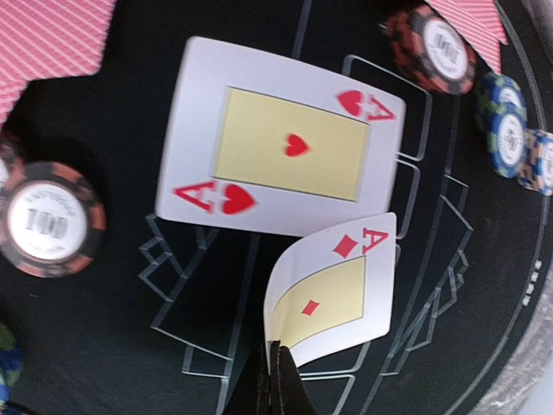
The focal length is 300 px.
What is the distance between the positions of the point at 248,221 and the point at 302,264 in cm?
2.7

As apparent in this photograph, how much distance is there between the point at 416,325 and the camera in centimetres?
13.7

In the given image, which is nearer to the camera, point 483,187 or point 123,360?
point 123,360

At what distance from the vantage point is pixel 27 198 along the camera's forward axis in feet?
0.231

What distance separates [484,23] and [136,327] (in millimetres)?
211

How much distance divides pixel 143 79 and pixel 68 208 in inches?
1.89

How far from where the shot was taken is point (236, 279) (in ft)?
0.346

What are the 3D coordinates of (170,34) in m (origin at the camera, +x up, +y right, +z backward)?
(0.059, -0.033, -0.084)

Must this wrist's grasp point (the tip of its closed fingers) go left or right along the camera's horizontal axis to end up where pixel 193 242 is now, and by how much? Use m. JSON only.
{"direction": "left", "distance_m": 0.026}

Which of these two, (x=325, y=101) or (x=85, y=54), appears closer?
(x=85, y=54)

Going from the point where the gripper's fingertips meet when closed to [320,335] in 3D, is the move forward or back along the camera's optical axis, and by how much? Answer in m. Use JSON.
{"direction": "forward", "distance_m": 0.025}

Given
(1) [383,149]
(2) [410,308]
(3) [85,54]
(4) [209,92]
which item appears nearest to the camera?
(3) [85,54]

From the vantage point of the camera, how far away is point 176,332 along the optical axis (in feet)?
0.338

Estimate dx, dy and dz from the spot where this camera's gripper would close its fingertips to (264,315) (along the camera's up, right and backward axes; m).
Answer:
(0.011, -0.002, -0.016)

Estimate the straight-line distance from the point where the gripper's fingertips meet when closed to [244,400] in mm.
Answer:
34

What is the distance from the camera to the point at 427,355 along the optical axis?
14.7 centimetres

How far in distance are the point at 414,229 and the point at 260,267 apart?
7.3 centimetres

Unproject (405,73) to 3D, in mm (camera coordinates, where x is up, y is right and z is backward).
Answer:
(57, 58, -107)

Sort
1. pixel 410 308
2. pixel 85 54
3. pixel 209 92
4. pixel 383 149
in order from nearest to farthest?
pixel 85 54, pixel 209 92, pixel 383 149, pixel 410 308

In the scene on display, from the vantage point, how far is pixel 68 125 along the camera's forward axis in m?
0.081

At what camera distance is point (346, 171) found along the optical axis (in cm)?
11.0

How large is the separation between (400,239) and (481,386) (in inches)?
8.22

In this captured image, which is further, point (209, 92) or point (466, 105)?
point (466, 105)

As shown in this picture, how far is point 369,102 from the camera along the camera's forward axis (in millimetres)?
107

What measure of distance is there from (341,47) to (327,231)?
0.234ft

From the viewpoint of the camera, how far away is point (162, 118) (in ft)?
0.292

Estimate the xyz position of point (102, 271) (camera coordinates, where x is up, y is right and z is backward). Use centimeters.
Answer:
(-2.3, -5.9, -9.2)
